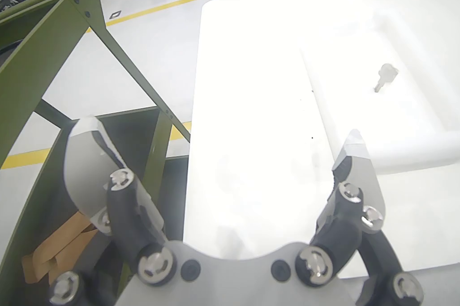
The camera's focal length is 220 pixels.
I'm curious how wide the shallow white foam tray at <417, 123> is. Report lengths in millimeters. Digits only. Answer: 172
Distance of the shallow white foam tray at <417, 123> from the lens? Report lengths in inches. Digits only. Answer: 10.5
